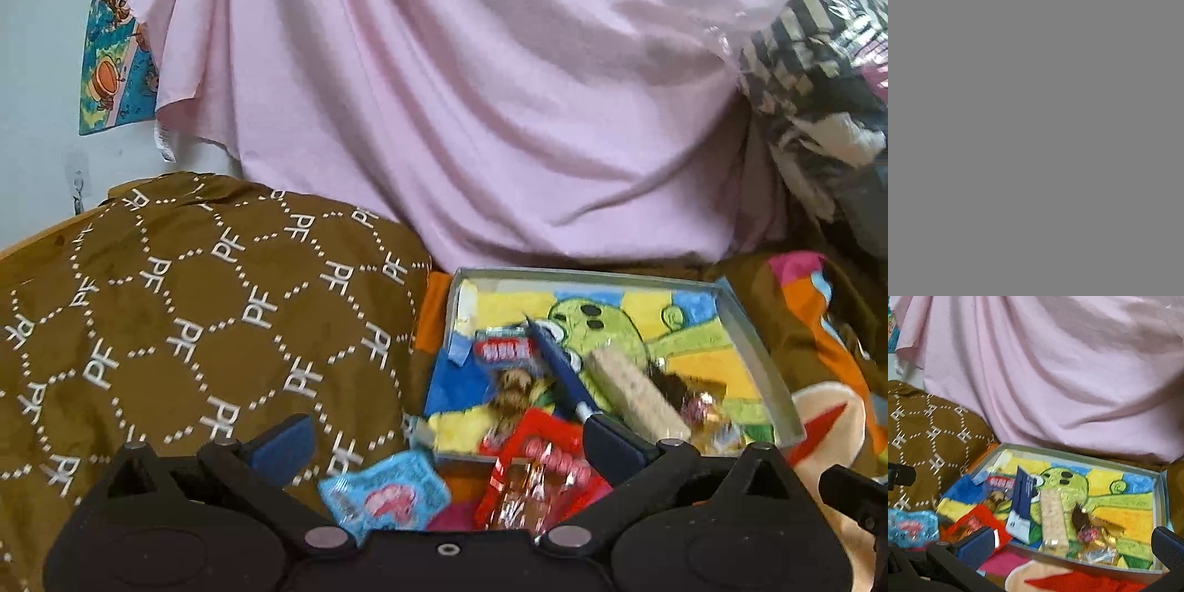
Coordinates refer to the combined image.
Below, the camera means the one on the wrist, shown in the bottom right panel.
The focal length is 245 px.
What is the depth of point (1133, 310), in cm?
50.5
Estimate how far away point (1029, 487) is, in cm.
45.2
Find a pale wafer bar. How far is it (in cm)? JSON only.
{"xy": [1052, 517], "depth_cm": 36.5}
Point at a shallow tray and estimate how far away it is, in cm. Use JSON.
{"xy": [1162, 504], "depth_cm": 40.9}
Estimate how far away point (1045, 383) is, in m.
0.562
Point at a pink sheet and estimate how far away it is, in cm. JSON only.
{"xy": [1071, 356], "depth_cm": 54.3}
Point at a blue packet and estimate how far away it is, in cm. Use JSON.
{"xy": [1023, 501], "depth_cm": 40.7}
